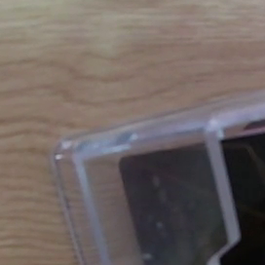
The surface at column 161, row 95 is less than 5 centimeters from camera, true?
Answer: No
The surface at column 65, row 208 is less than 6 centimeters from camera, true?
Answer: No
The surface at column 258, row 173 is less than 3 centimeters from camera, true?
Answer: No
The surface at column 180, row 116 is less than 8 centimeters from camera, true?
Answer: No
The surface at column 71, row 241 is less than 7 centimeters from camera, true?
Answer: No
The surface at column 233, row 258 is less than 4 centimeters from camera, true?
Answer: No
